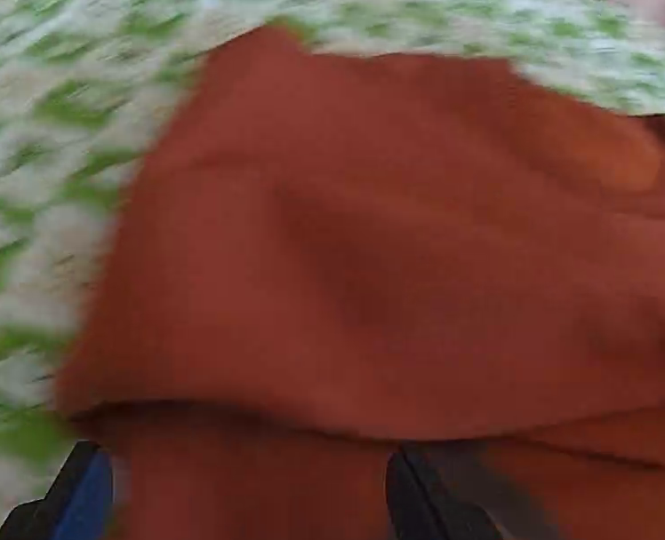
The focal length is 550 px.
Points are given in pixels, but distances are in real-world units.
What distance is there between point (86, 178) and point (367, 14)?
257mm

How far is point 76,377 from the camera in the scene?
0.503 feet

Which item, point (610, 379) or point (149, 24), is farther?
point (149, 24)

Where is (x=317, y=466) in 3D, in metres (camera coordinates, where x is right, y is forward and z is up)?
(-0.004, 0.162, -0.061)

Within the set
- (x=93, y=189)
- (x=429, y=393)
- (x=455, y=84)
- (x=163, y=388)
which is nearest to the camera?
(x=163, y=388)

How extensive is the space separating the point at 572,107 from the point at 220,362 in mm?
278

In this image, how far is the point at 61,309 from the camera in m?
0.17

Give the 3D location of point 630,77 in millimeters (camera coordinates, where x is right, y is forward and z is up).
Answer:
(274, 422, 175)

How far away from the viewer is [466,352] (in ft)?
0.60

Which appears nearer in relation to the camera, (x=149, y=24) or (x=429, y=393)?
(x=429, y=393)

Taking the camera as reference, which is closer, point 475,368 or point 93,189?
point 475,368

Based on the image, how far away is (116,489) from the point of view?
0.14m

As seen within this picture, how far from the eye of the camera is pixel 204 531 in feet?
0.46

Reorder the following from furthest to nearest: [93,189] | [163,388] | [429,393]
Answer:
[93,189], [429,393], [163,388]

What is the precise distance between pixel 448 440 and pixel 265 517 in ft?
0.21

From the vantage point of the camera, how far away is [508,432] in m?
0.17

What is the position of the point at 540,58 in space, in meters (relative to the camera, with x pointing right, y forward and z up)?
(0.175, 0.404, 0.173)

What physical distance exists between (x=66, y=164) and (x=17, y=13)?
0.19 metres

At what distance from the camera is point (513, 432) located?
173 millimetres

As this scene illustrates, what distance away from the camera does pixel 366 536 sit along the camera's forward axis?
152 mm

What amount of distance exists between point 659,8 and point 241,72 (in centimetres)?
42.5

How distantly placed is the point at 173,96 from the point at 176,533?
0.22m

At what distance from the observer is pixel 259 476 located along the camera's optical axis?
0.15 m
